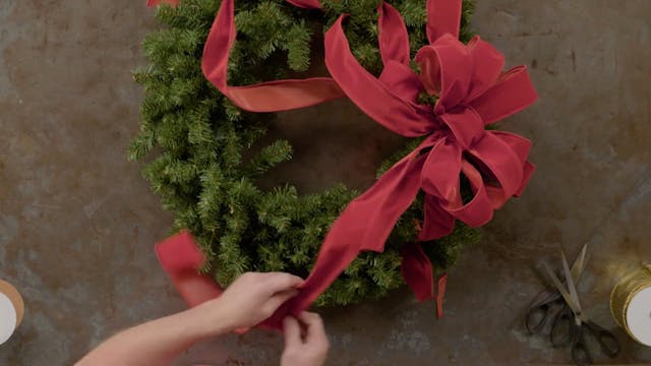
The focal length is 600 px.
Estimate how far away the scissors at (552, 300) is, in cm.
144.8
